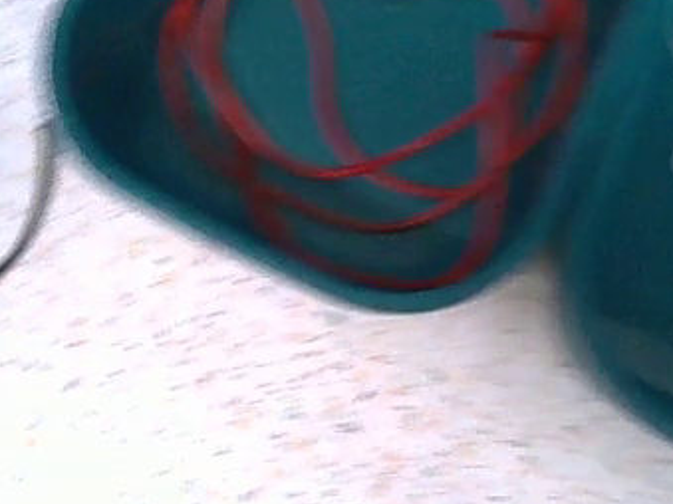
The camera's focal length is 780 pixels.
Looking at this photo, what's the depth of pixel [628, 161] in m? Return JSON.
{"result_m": 0.28}
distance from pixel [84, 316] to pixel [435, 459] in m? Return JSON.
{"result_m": 0.14}
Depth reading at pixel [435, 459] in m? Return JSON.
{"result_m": 0.27}
